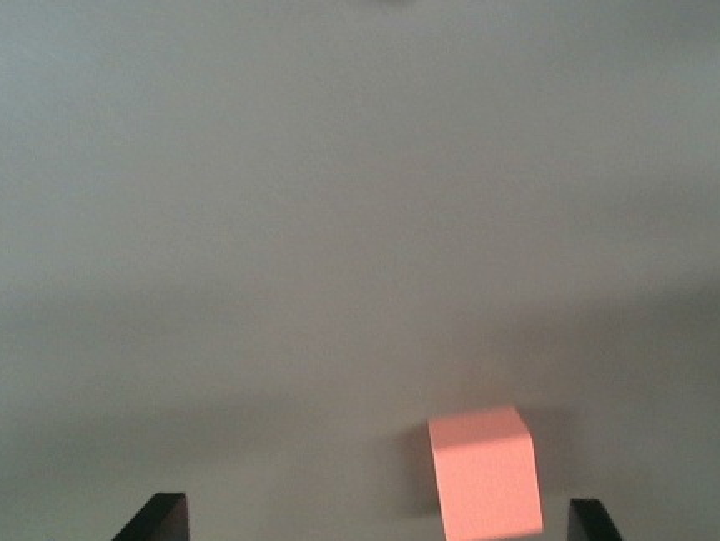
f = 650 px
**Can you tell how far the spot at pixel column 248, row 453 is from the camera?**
Roughly 17 inches.

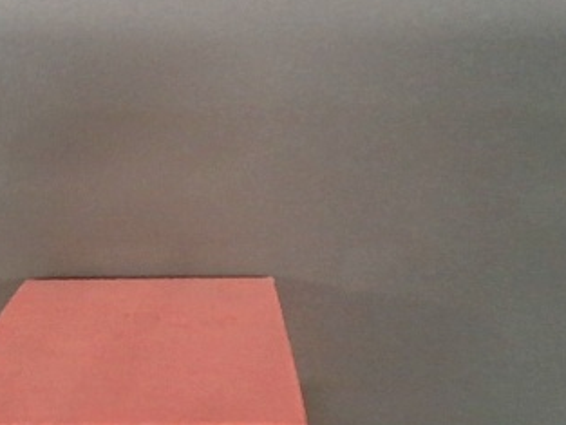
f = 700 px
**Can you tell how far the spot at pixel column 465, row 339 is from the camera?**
Roughly 7 inches.

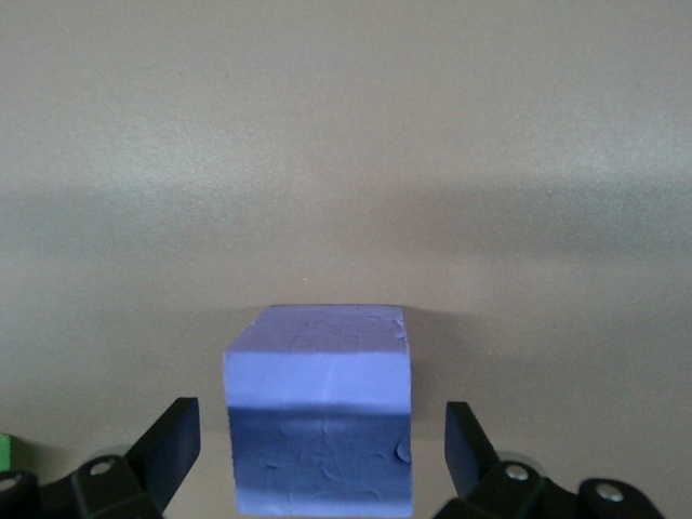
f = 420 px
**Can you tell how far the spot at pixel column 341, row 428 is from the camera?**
Roughly 5 inches.

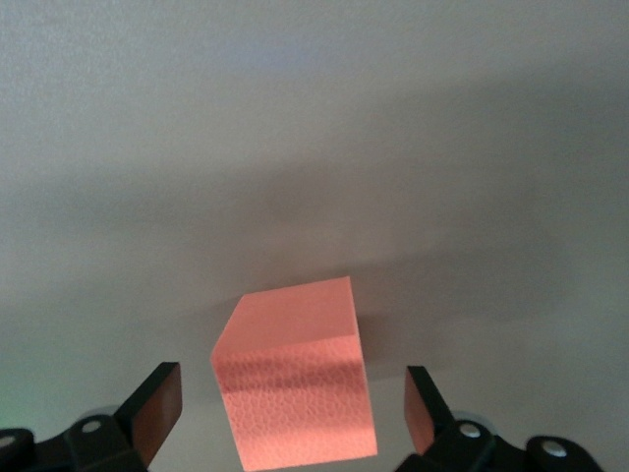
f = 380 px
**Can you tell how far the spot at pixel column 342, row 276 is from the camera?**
Roughly 8 inches.

